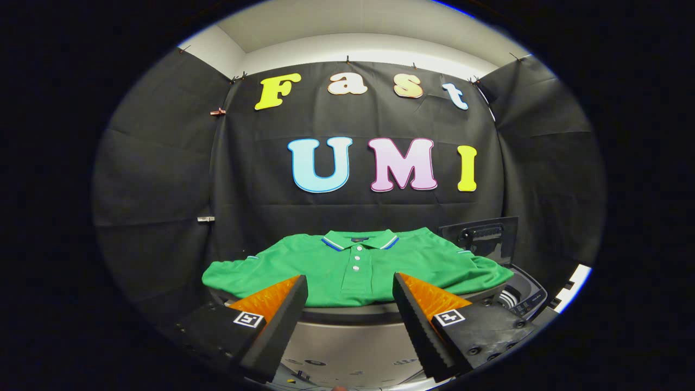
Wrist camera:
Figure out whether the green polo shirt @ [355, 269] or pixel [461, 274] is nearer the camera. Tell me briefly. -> Of the green polo shirt @ [355, 269] and pixel [461, 274], the one nearer the lens is pixel [461, 274].
